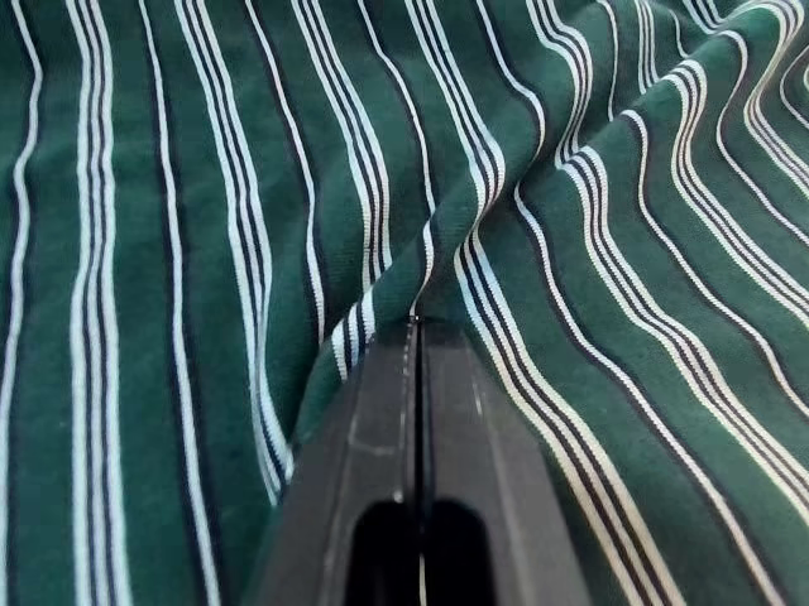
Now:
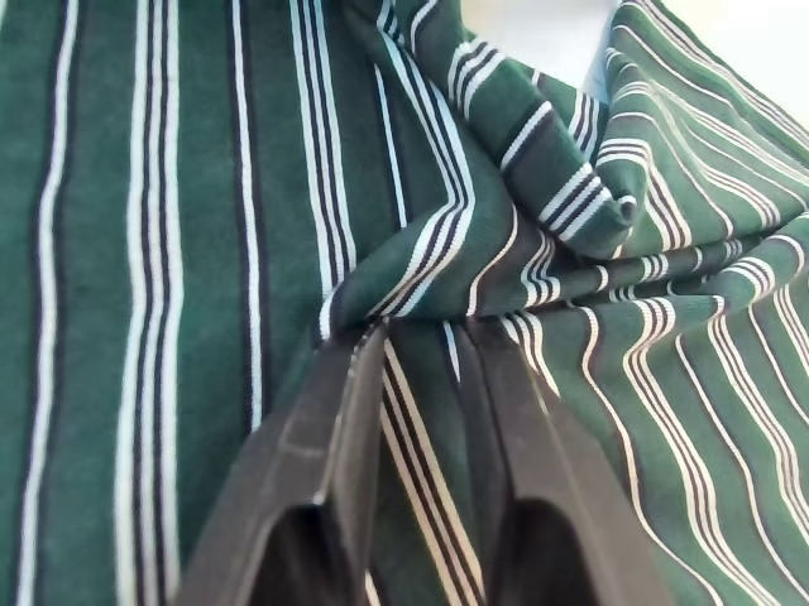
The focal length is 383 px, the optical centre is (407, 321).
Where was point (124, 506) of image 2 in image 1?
out of view
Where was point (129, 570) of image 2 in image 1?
out of view
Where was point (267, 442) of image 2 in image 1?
on the gripper
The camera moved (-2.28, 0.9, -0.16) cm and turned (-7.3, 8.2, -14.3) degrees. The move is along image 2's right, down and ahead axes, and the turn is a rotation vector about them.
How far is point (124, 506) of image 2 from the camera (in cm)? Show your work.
Match in image 1: out of view, so can't triangulate
Depth ≈ 8.7 cm
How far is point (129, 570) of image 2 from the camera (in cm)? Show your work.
Match in image 1: out of view, so can't triangulate
Depth ≈ 8.5 cm
